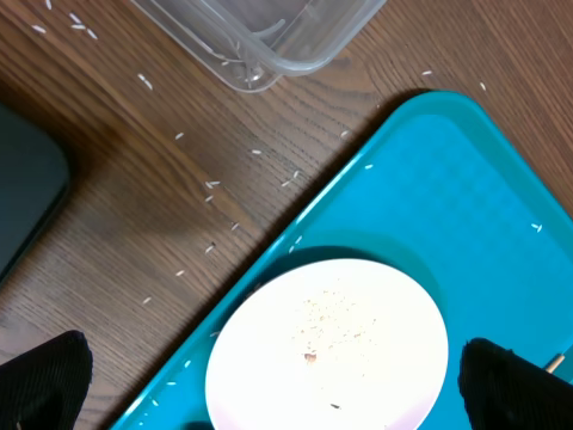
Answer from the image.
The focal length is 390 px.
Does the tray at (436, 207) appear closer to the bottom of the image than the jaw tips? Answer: no
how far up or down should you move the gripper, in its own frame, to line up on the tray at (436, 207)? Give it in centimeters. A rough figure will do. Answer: 5 centimeters down
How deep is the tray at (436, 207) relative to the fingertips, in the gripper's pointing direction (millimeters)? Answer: 196 millimeters
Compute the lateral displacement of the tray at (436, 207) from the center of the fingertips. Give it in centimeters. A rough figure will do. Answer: 12 centimeters right
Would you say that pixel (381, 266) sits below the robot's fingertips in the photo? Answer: no
